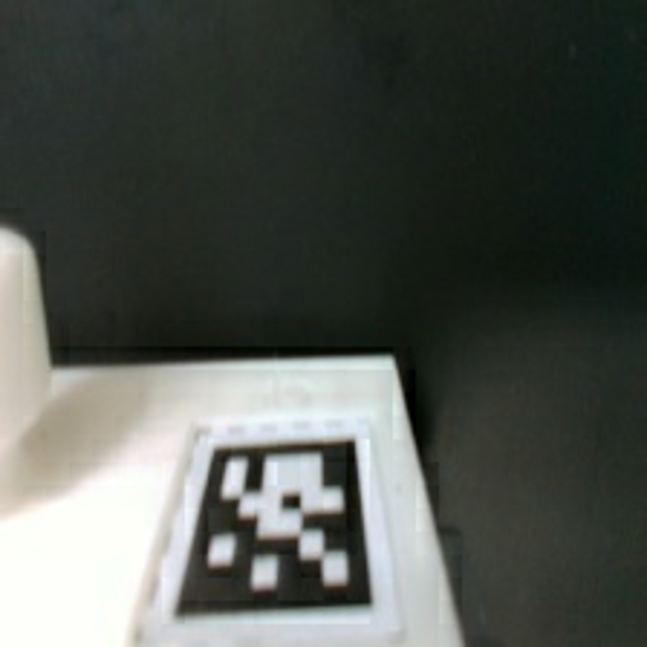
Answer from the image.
Tell me if the spot at <4, 119> is nearer to the camera than 20 cm. (Y/N) Answer: Y
